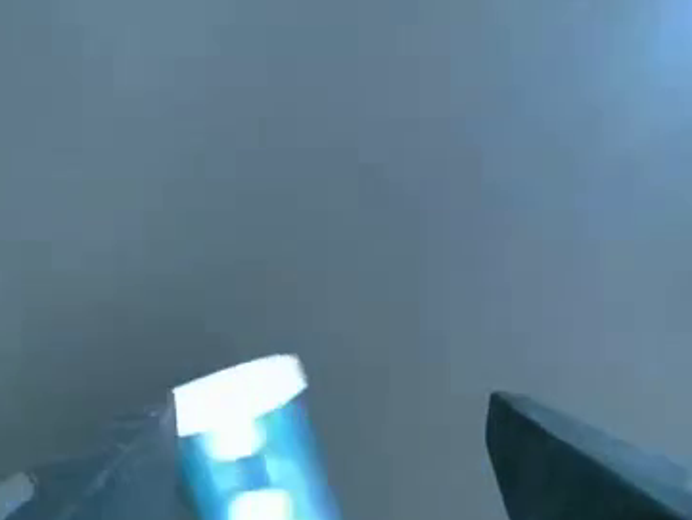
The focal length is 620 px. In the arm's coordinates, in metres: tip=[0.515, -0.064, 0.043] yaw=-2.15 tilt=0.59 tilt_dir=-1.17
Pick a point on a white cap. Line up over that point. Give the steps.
White cap: at (242, 390)
Where the gripper would land: (287, 420)
Offset right in the image ≈ -0.011 m
Offset up in the image ≈ 0.006 m
Image right, in the arm's axes = (cos(yaw), sin(yaw)) = (cos(-2.15), sin(-2.15)) = (-0.547, -0.837)
Image up, in the arm's axes = (-sin(yaw), cos(yaw)) = (0.837, -0.547)
Move = offset right × image right + offset up × image up = -0.011 × (-0.547, -0.837) + 0.006 × (0.837, -0.547) = (0.011, 0.006) m
Goal = tip + move = (0.515, -0.064) + (0.011, 0.006) = (0.526, -0.058) m
Length of the move = √(0.011² + 0.006²) = 0.013 m
Lined up already (within 0.02 m)? 0.013 < 0.02, so yes
